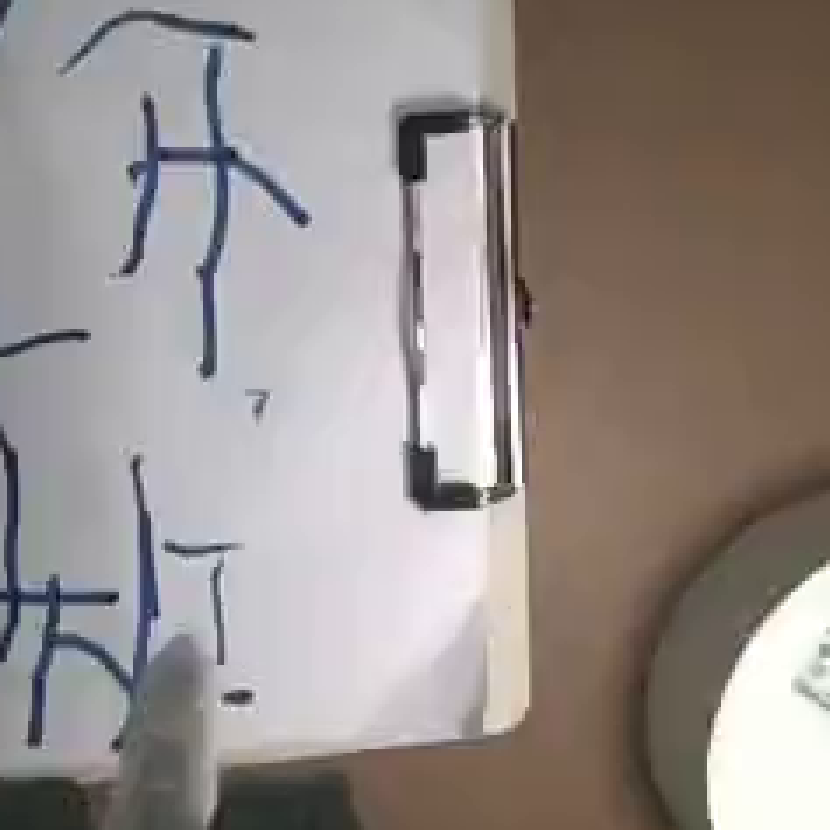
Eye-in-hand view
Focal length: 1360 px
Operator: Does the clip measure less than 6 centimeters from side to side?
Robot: Yes.
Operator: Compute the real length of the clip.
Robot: close to 9.7 centimeters
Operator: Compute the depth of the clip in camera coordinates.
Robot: Approximately 32.2 centimeters.
